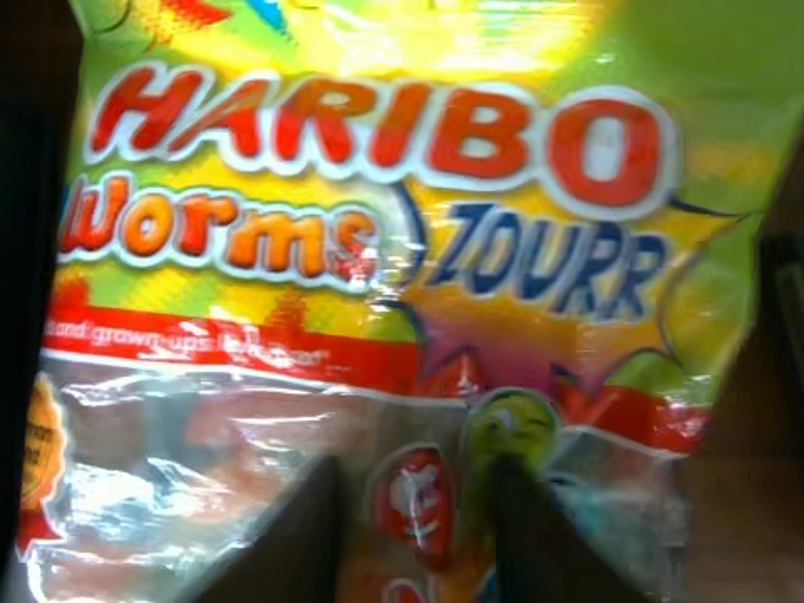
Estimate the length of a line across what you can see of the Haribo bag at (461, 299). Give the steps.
True span ≈ 12.1 cm
Opposite edges: (52, 298), (750, 301)
Span in pixels = sqrt((750 - 52)^2 + (301 - 298)^2) = 698 px
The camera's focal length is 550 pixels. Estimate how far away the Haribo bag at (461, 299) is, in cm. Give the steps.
Distance from the camera = focal length * true span / span in pixels = 550 * 12.1 / 698 = 9.5 cm
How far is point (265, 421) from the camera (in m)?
0.09
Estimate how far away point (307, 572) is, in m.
0.07
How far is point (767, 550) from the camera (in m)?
0.10
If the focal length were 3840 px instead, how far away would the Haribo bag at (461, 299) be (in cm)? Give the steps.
Distance from the camera = focal length * true span / span in pixels = 3840 * 12.1 / 698 = 66.6 cm
